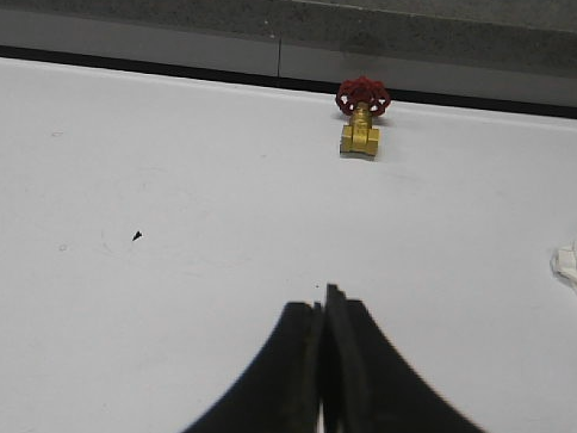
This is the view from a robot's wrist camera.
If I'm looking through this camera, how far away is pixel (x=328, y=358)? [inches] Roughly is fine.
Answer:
I'd say 5 in.
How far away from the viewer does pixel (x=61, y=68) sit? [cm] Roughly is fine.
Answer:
I'd say 61 cm.
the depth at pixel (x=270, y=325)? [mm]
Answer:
Around 396 mm.
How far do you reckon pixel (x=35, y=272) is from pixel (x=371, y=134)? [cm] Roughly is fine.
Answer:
approx 29 cm
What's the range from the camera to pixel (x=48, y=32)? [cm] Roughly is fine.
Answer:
Approximately 60 cm.
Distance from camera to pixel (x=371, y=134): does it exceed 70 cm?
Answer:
No
